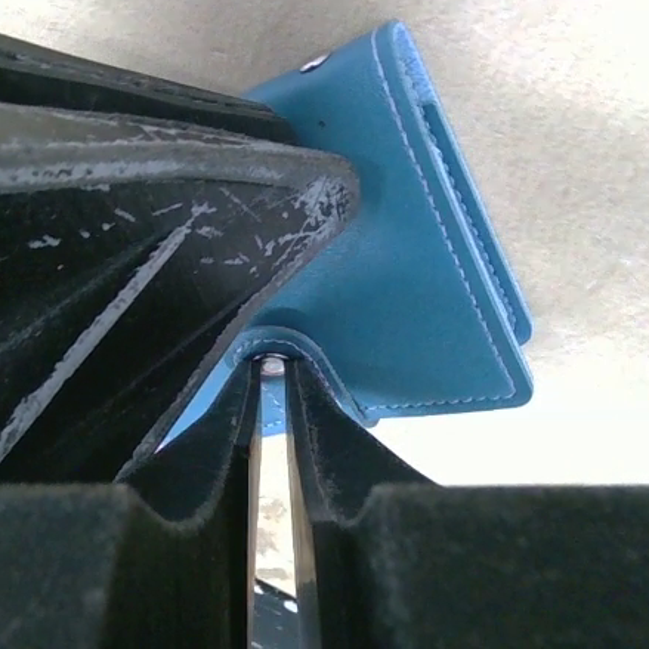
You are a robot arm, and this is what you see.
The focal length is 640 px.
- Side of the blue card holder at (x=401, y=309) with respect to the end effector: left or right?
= right
